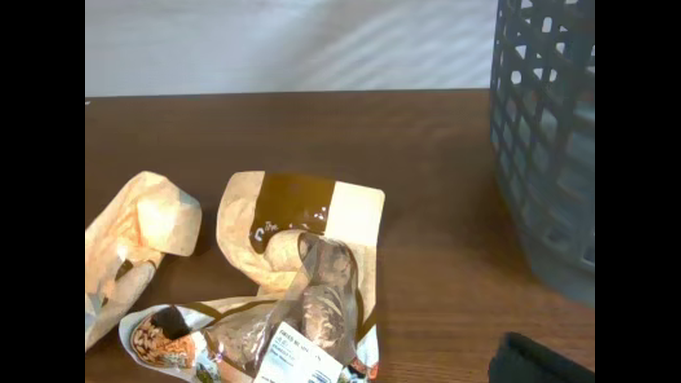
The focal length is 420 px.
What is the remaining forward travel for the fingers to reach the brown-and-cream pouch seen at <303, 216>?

That'd be 0.22 m.

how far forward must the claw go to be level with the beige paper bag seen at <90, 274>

That'd be 0.18 m.

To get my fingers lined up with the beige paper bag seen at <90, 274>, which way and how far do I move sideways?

About 0.14 m left, I think.

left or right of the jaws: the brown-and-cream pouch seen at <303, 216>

My answer: right.

